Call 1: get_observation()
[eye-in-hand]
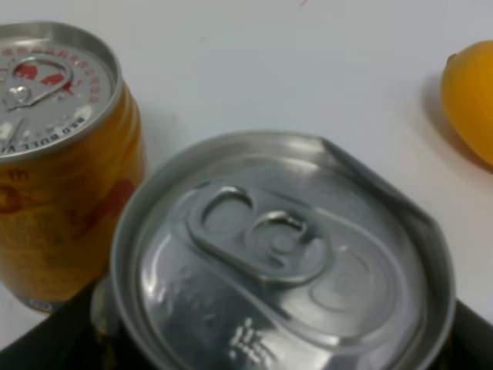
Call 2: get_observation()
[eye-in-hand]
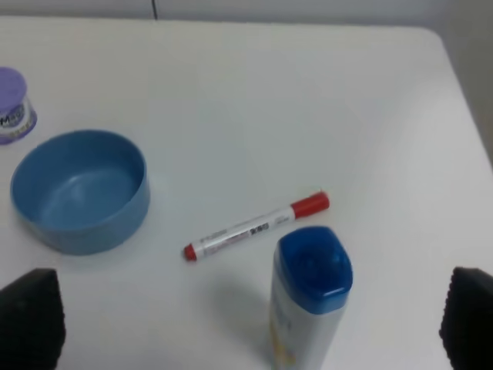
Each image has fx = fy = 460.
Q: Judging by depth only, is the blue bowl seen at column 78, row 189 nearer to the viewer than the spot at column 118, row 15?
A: Yep.
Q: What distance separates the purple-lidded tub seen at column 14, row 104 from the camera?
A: 45.8 cm.
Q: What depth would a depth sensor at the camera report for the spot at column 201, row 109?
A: 52.5 cm.
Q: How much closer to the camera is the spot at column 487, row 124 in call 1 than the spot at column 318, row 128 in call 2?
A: 29.2 cm.
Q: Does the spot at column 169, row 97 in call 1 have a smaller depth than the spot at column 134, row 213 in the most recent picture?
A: Yep.
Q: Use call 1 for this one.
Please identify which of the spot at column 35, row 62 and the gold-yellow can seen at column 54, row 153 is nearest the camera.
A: The gold-yellow can seen at column 54, row 153.
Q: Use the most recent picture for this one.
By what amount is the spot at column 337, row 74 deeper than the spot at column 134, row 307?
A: 19.7 cm.
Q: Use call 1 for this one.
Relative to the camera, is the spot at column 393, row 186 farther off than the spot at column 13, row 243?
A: Yep.
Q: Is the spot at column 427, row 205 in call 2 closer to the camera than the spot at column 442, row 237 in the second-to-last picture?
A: Nope.
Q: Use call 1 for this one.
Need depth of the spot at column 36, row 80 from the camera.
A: 13.8 cm.
